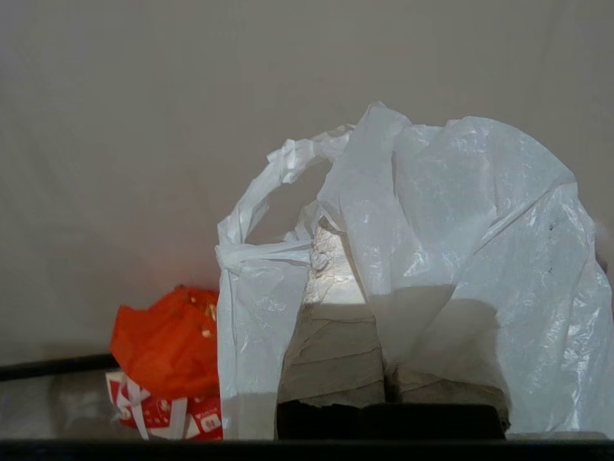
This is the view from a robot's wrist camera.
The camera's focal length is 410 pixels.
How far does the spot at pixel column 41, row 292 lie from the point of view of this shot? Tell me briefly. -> 83.1 cm.
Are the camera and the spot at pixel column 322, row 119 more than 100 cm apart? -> No
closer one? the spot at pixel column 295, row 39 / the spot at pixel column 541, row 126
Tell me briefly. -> The spot at pixel column 295, row 39.
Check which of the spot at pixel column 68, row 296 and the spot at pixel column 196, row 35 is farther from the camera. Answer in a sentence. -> The spot at pixel column 68, row 296 is deeper.
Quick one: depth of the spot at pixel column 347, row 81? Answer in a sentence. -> I'd estimate 56.8 cm.
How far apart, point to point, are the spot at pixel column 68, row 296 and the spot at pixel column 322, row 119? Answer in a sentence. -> That's roughly 62.1 cm.
